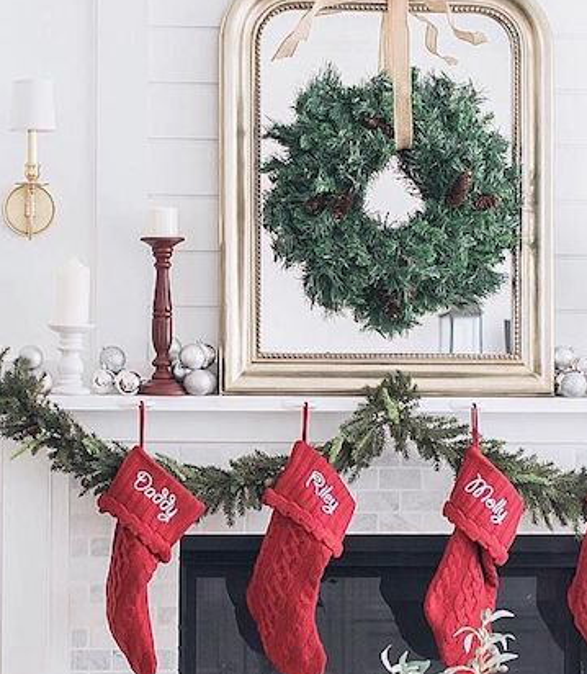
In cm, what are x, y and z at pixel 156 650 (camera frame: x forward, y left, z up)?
(337, 27, -61)

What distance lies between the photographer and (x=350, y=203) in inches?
135

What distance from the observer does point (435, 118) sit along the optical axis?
3.45 meters

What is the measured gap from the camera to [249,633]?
3460 mm

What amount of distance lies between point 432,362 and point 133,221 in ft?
2.15

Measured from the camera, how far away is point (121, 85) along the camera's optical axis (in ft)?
11.3

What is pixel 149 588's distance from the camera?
3.40 meters

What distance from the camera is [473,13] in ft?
11.4

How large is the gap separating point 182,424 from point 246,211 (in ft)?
1.43

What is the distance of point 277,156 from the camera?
3430 mm

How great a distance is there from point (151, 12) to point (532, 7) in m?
0.75

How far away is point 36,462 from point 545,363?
1.02 meters

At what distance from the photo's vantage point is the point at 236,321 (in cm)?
341

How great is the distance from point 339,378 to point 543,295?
0.44 metres

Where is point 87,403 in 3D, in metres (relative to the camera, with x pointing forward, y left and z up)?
(3.29, 0.39, -0.13)

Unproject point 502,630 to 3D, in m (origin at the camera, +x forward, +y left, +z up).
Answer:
(3.52, -0.42, -0.59)

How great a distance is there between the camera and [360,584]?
11.4 ft

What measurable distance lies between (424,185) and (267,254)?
13.3 inches
